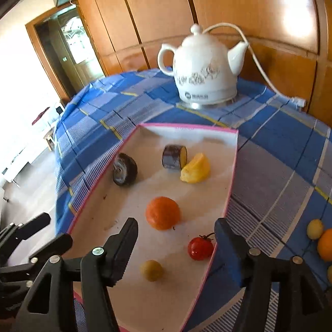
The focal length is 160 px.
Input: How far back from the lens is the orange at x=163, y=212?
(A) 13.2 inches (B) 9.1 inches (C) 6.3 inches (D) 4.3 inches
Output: C
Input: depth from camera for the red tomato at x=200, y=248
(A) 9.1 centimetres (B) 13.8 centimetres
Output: B
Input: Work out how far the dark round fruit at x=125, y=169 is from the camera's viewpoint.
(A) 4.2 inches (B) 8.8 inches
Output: B
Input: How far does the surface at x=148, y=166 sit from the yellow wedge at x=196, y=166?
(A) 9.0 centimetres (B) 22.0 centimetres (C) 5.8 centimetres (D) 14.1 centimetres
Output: A
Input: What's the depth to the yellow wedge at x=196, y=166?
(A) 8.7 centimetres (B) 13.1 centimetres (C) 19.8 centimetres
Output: C
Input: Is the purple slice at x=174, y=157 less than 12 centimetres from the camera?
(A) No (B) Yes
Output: A
